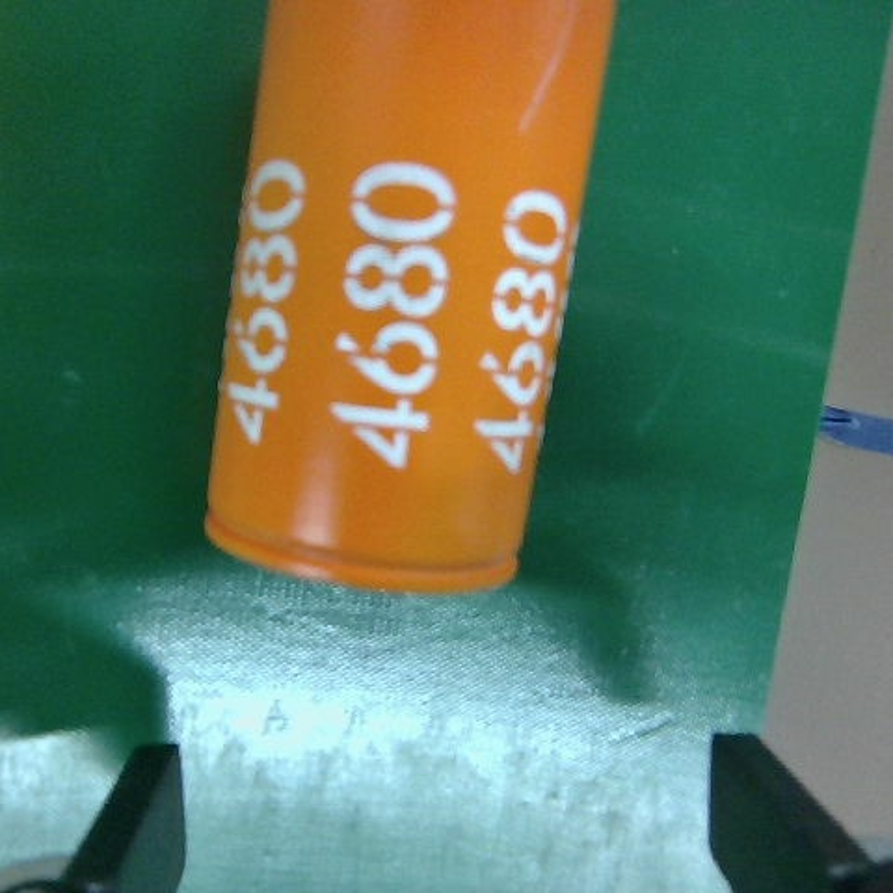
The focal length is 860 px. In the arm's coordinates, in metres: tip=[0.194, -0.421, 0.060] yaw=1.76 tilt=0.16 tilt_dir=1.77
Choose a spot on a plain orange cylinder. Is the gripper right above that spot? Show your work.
Plain orange cylinder: at (423, 134)
Going straight down, the gripper lands at: (440, 764)
Offset right in the image ≈ -0.011 m
Offset up in the image ≈ 0.102 m
Image right, in the arm's axes = (cos(yaw), sin(yaw)) = (cos(1.76), sin(1.76)) = (-0.188, 0.982)
Image up, in the arm's axes = (-sin(yaw), cos(yaw)) = (-0.982, -0.188)
Move = offset right · image right + offset up · image up = -0.011 · (-0.188, 0.982) + 0.102 · (-0.982, -0.188) = (-0.098, -0.030) m
New position = tip + move = (0.194, -0.421) + (-0.098, -0.030) = (0.096, -0.451) m
Distance to move = √((-0.098)² + (-0.030)²) = 0.102 m
Lined up (within 0.02 m)? 0.102 ≥ 0.02, so no
